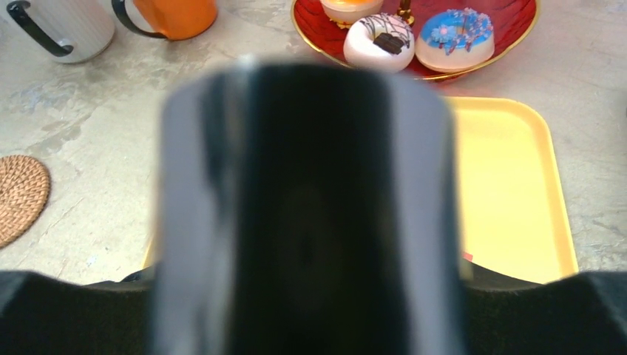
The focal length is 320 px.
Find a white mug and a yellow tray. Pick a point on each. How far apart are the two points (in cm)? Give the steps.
White mug: at (68, 26), depth ≈ 33.7 cm
Yellow tray: at (517, 238), depth ≈ 23.3 cm
Gap across the image ≈ 46.0 cm
Depth gap = 33.7 - 23.3 = 10.4 cm
Straight-line distance = √(gap across the image² + depth gap²) = √(46.0² + 10.4²) = 47.2 cm
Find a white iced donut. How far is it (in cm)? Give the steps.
Location: (384, 55)
Edges: (346, 36), (413, 47)
Size in pixels = √((413 - 346)² + (47 - 36)²) = 68 px
Physical size ≈ 6.4 cm
Distance from the camera = focal length · physical size / size in pixels = 320 · 6.4 / 68 = 30.1 cm
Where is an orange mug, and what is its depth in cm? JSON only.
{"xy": [179, 18], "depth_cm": 34.8}
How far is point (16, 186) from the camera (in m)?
0.300
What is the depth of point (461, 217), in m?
0.243
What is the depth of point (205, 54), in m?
0.361
